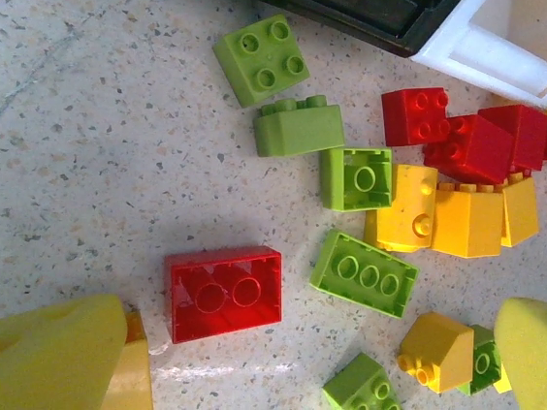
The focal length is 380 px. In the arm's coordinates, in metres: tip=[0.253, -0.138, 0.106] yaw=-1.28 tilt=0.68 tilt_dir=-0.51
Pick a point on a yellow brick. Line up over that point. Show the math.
Yellow brick: at (435, 356)
Where the gripper would land: (218, 255)
Offset right in the picture ≈ 0.126 m
Offset up in the picture ≈ -0.071 m
Picture right, in the arm's axes = (cos(yaw), sin(yaw)) = (cos(-1.28), sin(-1.28)) = (0.287, -0.958)
Picture up, in the arm's axes = (-sin(yaw), cos(yaw)) = (0.958, 0.287)
Move = offset right * picture right + offset up * picture up = 0.126 * (0.287, -0.958) + (-0.071) * (0.958, 0.287) = (-0.032, -0.141) m
Target = tip + move = (0.253, -0.138) + (-0.032, -0.141) = (0.221, -0.279) m
Length of the move = sqrt((-0.032)^2 + (-0.141)^2) = 0.145 m
Lined up before the move (within 0.02 m)? 0.145 >= 0.02, so no
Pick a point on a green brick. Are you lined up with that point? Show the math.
Green brick: at (259, 56)
Where the gripper would land: (218, 255)
Offset right in the picture ≈ 0.019 m
Offset up in the picture ≈ 0.086 m
Picture right, in the arm's axes = (cos(yaw), sin(yaw)) = (cos(-1.28), sin(-1.28)) = (0.287, -0.958)
Picture up, in the arm's axes = (-sin(yaw), cos(yaw)) = (0.958, 0.287)
Move = offset right * picture right + offset up * picture up = 0.019 * (0.287, -0.958) + 0.086 * (0.958, 0.287) = (0.088, 0.006) m
Target = tip + move = (0.253, -0.138) + (0.088, 0.006) = (0.341, -0.132) m
Length of the move = sqrt(0.088^2 + 0.006^2) = 0.088 m
Lined up (within 0.02 m)? 0.088 >= 0.02, so no
